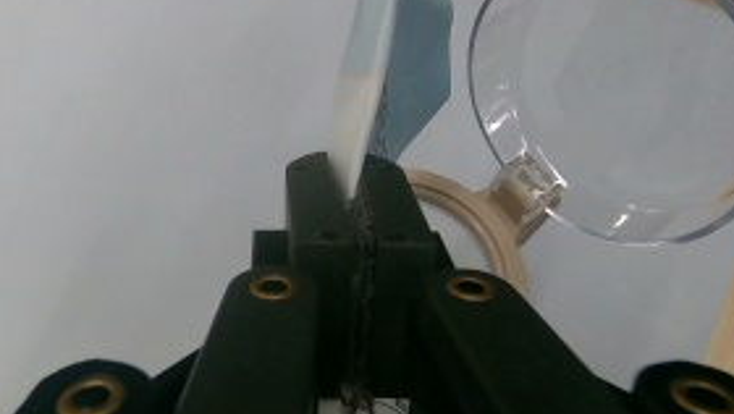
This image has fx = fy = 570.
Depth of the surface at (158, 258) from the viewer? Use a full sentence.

The distance from the camera to the surface at (158, 258) is 0.280 m.

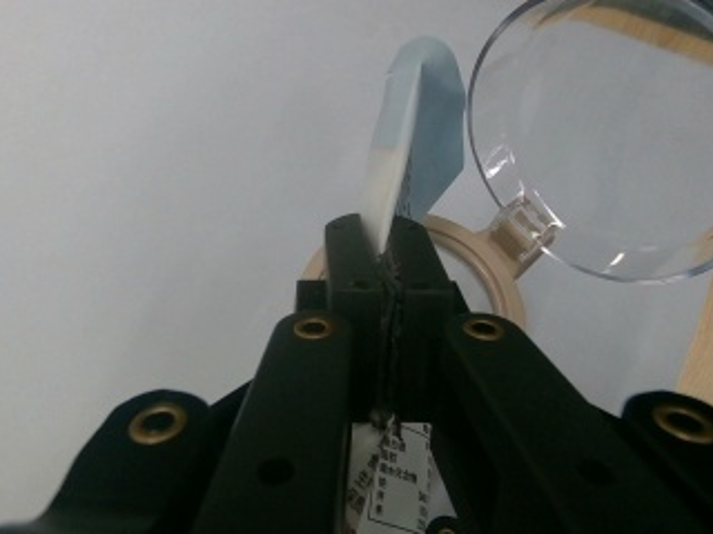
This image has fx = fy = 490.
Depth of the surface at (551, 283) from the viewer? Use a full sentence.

The distance from the camera to the surface at (551, 283) is 0.269 m.

